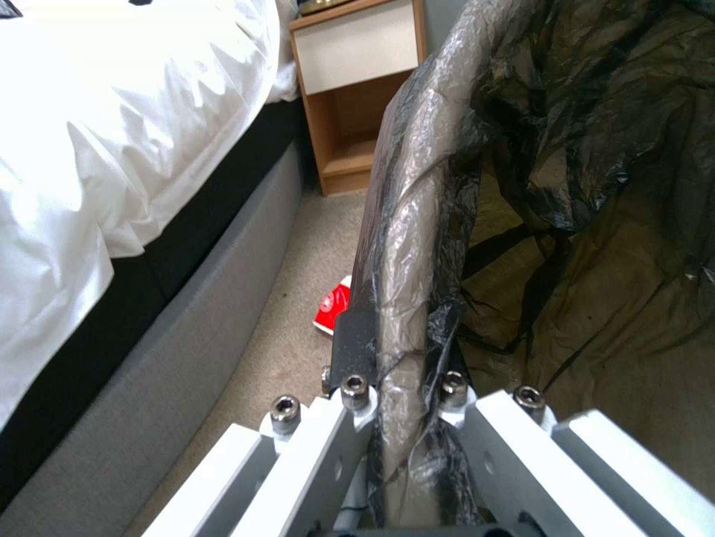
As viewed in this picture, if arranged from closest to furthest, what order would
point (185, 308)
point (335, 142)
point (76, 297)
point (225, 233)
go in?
point (76, 297) < point (185, 308) < point (225, 233) < point (335, 142)

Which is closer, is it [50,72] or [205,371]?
[50,72]

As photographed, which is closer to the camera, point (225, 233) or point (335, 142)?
point (225, 233)

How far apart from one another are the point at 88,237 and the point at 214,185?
293mm

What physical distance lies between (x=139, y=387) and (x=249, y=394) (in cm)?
20.9

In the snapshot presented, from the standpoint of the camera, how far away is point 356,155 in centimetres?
122.1

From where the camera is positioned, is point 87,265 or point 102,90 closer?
point 87,265

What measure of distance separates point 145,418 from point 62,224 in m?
0.248

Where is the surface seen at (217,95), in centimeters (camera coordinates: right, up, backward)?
(-25.3, 24.0, -65.7)

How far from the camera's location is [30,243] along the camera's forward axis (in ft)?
1.101

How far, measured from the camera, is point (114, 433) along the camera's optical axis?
1.565 feet

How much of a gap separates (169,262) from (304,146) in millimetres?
615

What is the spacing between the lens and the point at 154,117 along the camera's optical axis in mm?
543

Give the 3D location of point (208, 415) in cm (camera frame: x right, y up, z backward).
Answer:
(-26.6, -19.4, -65.0)

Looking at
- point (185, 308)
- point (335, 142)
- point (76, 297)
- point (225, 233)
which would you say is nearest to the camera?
point (76, 297)

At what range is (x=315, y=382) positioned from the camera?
0.658 metres

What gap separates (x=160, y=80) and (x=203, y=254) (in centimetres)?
22.3

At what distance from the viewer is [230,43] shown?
27.67 inches

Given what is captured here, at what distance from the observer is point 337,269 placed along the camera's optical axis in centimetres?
88.6

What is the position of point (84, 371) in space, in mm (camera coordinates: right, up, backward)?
(-340, -93, -447)

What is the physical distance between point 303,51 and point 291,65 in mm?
47

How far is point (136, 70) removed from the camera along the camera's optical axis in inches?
20.92

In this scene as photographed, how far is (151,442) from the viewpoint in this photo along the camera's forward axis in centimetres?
53.0
